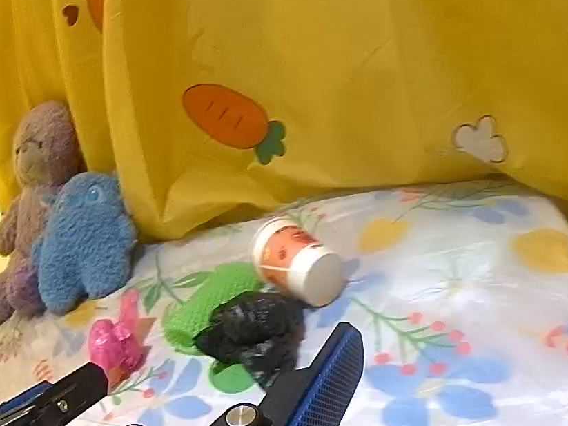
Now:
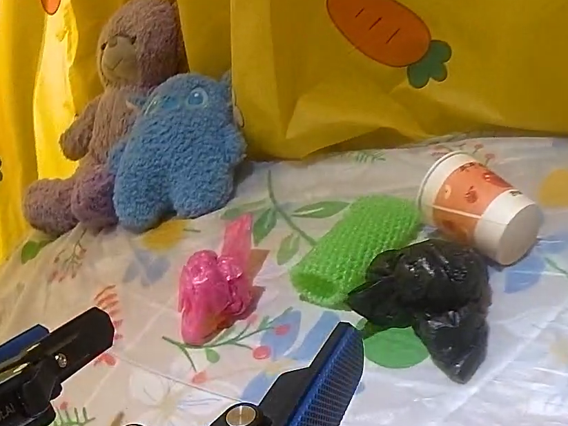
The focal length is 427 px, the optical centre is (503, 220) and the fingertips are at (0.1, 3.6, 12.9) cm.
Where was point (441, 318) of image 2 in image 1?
[252, 349]
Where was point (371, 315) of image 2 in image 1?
[217, 356]
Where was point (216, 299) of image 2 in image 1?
[114, 356]
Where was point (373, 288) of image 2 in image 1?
[209, 334]
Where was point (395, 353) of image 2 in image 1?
[234, 382]
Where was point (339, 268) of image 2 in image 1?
[193, 322]
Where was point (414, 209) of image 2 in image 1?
[255, 270]
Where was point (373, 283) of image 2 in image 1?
[208, 329]
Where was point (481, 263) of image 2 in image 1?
[287, 306]
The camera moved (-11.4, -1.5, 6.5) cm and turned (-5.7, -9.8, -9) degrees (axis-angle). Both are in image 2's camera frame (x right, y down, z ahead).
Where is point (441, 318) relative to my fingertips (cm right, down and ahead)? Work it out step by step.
In image 1: (252, 349)
Lens distortion: too large to triangulate
Estimated depth ~ 24.0 cm
Right of the camera = (x - centre x) * depth / focal length = (441 - 503) * 24.0 / 427 = -3.5 cm
Down from the camera = (y - centre y) * depth / focal length = (318 - 220) * 24.0 / 427 = 5.5 cm
Offset = (right, down, depth) - fingertips = (-3.5, 5.5, 24.0) - (0.1, 3.6, 12.9) = (-3.6, 1.9, 11.1) cm
Between the fingers? no
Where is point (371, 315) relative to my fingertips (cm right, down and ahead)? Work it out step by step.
In image 1: (217, 356)
Lens distortion: too large to triangulate
Estimated depth ~ 26.6 cm
Right of the camera ~ -8.7 cm
Down from the camera ~ 6.2 cm
Offset = (right, down, depth) - fingertips = (-8.7, 6.2, 26.6) - (0.1, 3.6, 12.9) = (-8.8, 2.6, 13.7) cm
Between the fingers? no
